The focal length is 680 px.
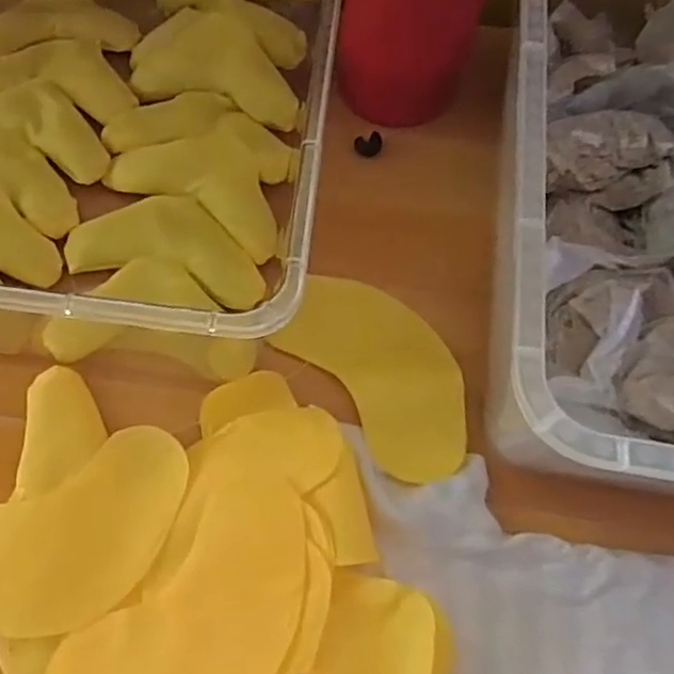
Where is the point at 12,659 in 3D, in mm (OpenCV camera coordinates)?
(-140, 137, 294)

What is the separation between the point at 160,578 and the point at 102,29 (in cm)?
32.1

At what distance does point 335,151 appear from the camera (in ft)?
1.30

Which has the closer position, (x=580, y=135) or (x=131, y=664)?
(x=131, y=664)

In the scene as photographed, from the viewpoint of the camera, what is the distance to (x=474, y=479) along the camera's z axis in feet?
1.06

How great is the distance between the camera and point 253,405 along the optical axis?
33.5cm

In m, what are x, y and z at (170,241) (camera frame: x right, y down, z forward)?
(-0.088, -0.050, 0.347)

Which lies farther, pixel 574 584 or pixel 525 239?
pixel 574 584

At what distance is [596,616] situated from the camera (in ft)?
1.05

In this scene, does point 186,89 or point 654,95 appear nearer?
point 654,95

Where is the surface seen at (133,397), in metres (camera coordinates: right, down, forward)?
(-0.102, 0.029, 0.334)

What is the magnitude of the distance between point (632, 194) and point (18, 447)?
1.034 feet

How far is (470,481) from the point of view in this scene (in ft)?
1.06

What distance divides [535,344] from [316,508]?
13.7cm

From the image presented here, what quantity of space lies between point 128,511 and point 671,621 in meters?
0.24

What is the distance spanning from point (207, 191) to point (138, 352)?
0.315ft

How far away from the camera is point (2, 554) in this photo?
0.982 ft

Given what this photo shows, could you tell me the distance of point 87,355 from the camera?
13.35 inches

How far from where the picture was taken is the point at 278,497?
0.31 meters

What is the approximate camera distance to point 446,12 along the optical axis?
0.34 meters

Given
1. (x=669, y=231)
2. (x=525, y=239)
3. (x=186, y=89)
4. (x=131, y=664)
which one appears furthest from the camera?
(x=186, y=89)

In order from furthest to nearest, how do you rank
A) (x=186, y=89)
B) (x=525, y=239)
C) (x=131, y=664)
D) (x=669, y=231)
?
(x=186, y=89), (x=669, y=231), (x=131, y=664), (x=525, y=239)

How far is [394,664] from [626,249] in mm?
207
